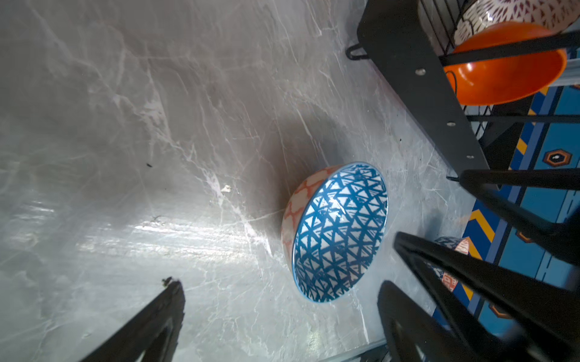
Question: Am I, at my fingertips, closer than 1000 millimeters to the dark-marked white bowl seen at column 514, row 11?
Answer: yes

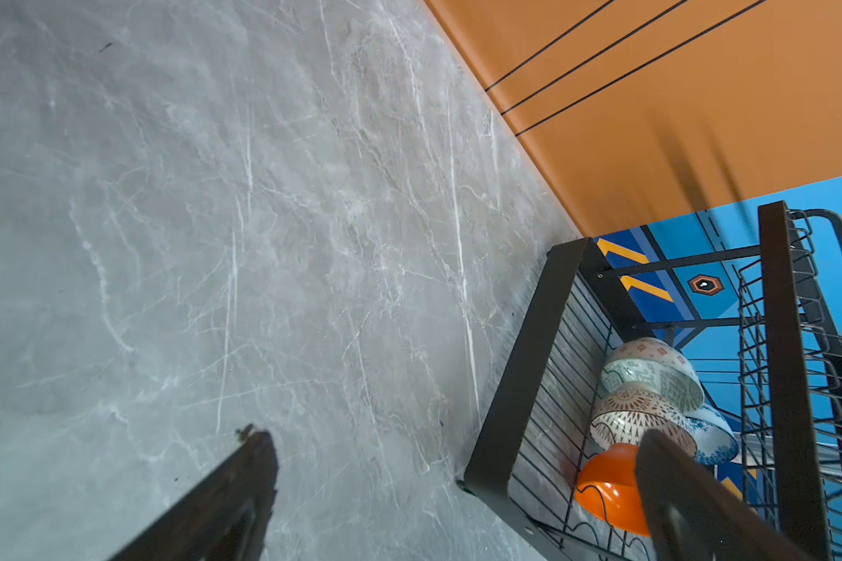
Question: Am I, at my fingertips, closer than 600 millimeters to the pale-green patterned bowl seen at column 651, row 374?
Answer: yes

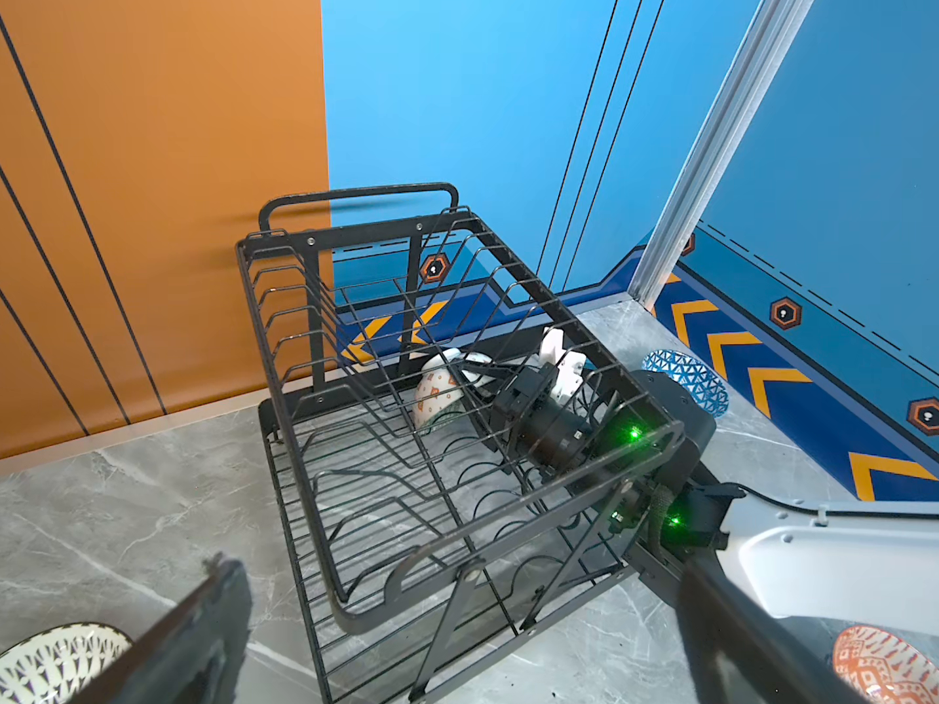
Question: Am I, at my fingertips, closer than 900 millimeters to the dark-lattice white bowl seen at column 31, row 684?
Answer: yes

